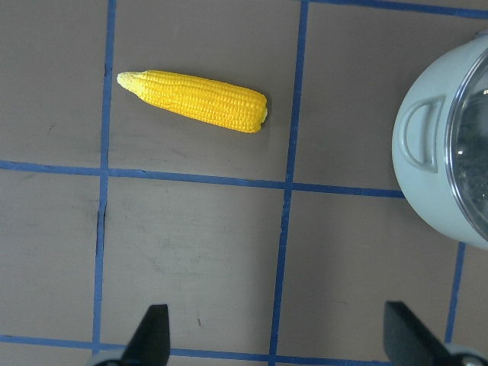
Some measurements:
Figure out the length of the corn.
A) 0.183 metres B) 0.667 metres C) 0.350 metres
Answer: A) 0.183 metres
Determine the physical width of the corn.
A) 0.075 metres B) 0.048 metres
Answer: B) 0.048 metres
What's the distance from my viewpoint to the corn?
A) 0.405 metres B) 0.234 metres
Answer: A) 0.405 metres
